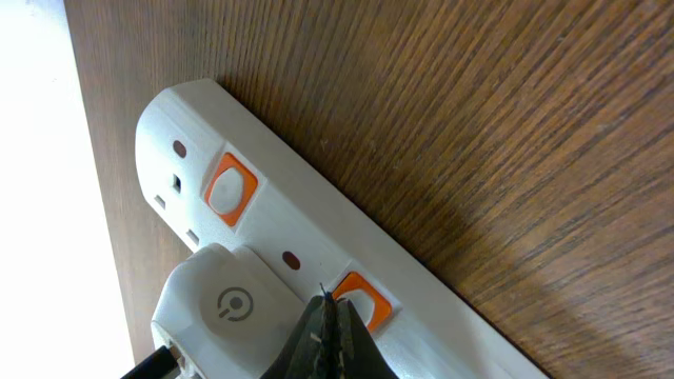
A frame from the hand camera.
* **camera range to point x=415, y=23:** 7.9 centimetres
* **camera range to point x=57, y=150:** 23.0 centimetres
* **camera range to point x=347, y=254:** 9.6 centimetres
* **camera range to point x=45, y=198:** 24.7 centimetres
